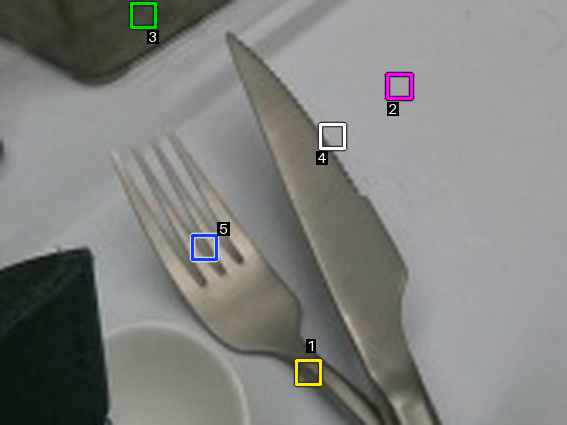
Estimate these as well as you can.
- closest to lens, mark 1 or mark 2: mark 1
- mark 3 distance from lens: 24.8 cm
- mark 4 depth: 23.7 cm
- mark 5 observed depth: 20.2 cm
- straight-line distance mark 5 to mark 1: 4.7 cm
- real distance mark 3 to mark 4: 7.3 cm
